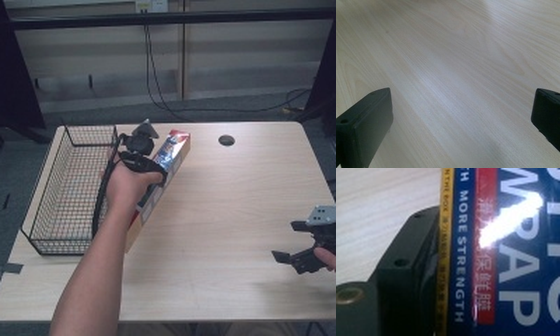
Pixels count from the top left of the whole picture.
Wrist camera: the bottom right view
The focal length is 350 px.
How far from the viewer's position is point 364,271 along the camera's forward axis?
0.787 ft

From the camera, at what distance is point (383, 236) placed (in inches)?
9.43

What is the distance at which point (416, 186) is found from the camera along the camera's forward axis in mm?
239

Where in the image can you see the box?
[539,202]

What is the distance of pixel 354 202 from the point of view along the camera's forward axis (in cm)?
24.1

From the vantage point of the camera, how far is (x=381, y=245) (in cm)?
24.0

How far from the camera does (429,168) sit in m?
0.239

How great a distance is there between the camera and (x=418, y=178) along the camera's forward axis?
23.9 cm

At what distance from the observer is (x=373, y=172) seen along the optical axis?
24.0cm
